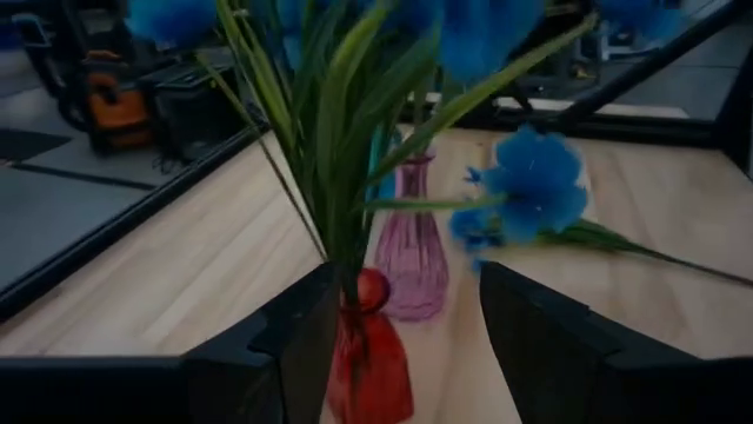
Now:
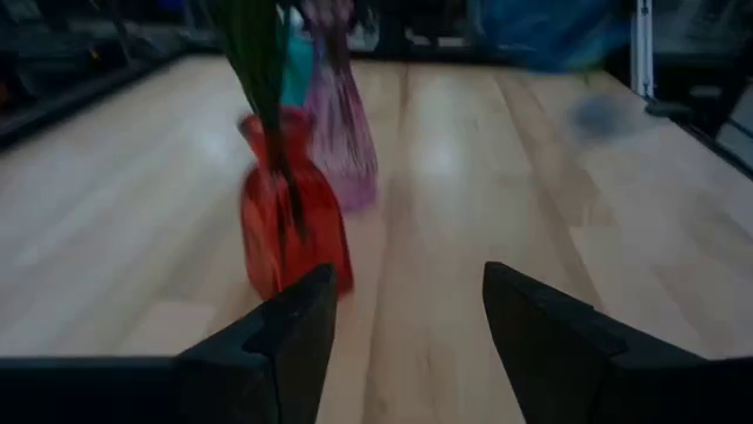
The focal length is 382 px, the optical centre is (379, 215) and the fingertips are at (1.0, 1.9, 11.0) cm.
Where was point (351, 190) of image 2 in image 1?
[419, 298]
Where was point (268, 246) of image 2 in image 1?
[341, 383]
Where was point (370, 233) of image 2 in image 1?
[434, 348]
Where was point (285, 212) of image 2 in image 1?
[357, 356]
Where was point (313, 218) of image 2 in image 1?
[378, 356]
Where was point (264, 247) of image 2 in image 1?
[338, 380]
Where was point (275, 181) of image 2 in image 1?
[353, 337]
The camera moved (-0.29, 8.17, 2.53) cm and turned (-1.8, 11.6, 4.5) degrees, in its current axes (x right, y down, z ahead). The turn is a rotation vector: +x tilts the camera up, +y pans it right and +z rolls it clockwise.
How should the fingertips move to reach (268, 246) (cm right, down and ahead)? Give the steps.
Same point in image 1: (341, 383)
Lens distortion: small
Corrected for the turn = (341, 383) rotated by (1.8, -11.6, -4.5) degrees = (275, 381)
Parallax in y = 381 - 246 = 135 px
Pixels from centre = 381 - 215 = 166 px
Depth = (focal length * move down - pixels from centre * move ahead) / parallax = (382 * 8.17 - 166 * 2.53) / 135 = (3120.94 - 419.98) / 135 = 2700.96 / 135 = 20.0 cm
Right of the camera = (x - centre x) * depth / focal length = (268 - 379) * 20.0 / 382 = -5.8 cm
Down from the camera = (y - centre y) * depth / focal length = (246 - 215) * 20.0 / 382 = 1.6 cm
From the fingertips = (right, down, depth) - fingertips = (-5.8, 1.6, 20.0) - (1.0, 1.9, 11.0) = (-6.8, -0.3, 9.0) cm
Would the fingertips close on that exact spot? no
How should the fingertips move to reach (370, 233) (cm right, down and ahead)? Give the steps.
Same point in image 1: (434, 348)
Lens distortion: small
Corrected for the turn = (434, 348) rotated by (1.8, -11.6, -4.5) degrees = (366, 332)
Parallax in y = 332 - 233 = 99 px
Pixels from centre = 332 - 215 = 117 px
Depth = (focal length * move down - pixels from centre * move ahead) / parallax = (382 * 8.17 - 117 * 2.53) / 99 = (3120.94 - 296.01) / 99 = 2824.93 / 99 = 28.5 cm
Right of the camera = (x - centre x) * depth / focal length = (370 - 379) * 28.5 / 382 = -0.7 cm
Down from the camera = (y - centre y) * depth / focal length = (233 - 215) * 28.5 / 382 = 1.3 cm
From the fingertips = (right, down, depth) - fingertips = (-0.7, 1.3, 28.5) - (1.0, 1.9, 11.0) = (-1.7, -0.6, 17.5) cm
Would the fingertips close on that exact spot? no
